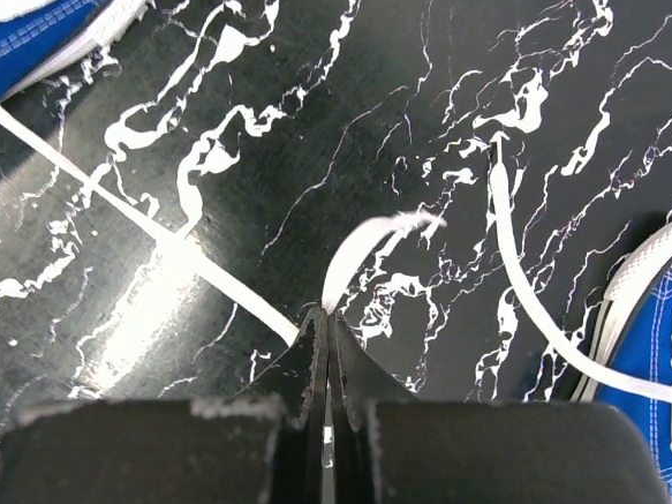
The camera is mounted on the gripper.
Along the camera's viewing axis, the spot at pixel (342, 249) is 11 inches out.
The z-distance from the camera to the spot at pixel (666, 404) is 11 inches.
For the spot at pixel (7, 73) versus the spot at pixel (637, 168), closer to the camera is the spot at pixel (7, 73).
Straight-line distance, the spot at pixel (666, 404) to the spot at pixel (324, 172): 10 inches.
